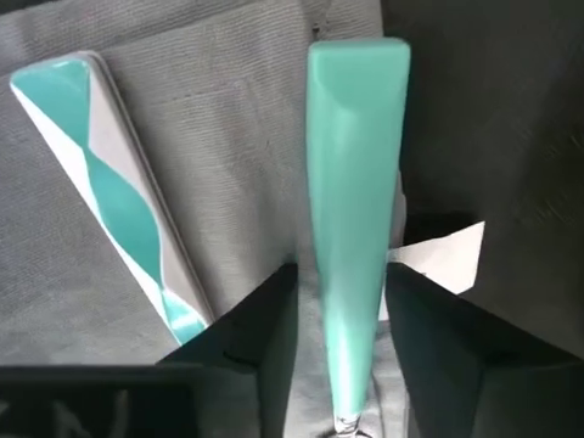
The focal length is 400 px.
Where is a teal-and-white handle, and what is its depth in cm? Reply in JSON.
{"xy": [62, 86], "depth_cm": 7.5}
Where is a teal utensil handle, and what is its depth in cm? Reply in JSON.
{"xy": [357, 68], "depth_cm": 7.4}
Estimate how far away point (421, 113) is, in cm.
9.7
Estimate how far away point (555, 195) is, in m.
0.112
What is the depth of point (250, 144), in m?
0.086
